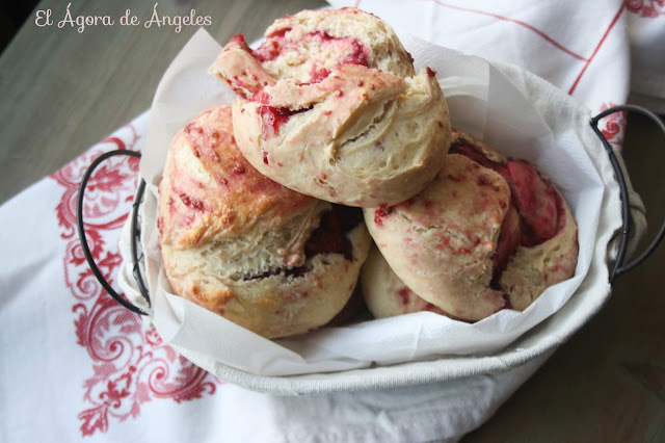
What depth would a depth sensor at the camera report for the golden brown bun seen at (x=336, y=108) in meters? Answer in JSON.
Answer:
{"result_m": 0.392}
What's the z-distance of the white cloth liner seen at (x=413, y=335) from the camera in meters? Answer in JSON.
Answer:
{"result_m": 0.450}
what is distance of the basket wire handle seen at (x=134, y=233) to the camera
(in meters) Answer in JSON.
Answer:
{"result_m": 0.492}
The point at (x=489, y=340) — depth in meters? Answer in JSON.
Answer:
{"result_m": 0.446}
Find the real distance, not the image one, between the stack of buns seen at (x=348, y=189) and the basket wire handle seen at (x=134, y=233). (in meters) Answer in JSON.
Answer:
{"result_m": 0.149}
